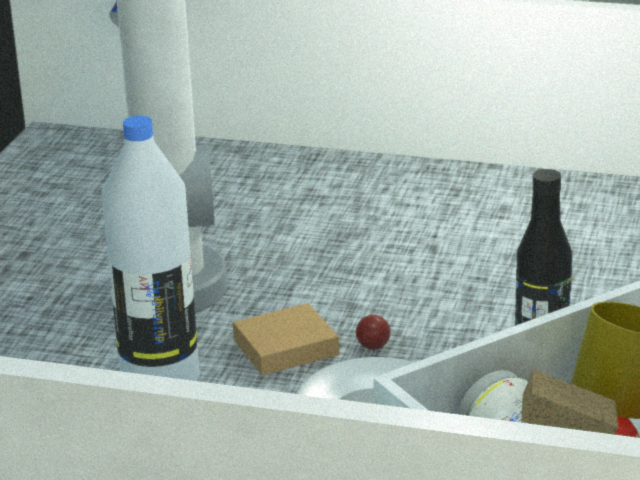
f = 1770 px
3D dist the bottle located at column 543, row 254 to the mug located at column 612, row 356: 0.2 metres
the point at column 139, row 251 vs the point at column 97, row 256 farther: the point at column 97, row 256
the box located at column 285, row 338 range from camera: 2.0 metres
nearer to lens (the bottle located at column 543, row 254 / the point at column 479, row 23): the bottle located at column 543, row 254
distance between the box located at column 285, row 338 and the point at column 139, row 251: 0.2 metres
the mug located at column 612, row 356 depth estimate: 1.7 metres
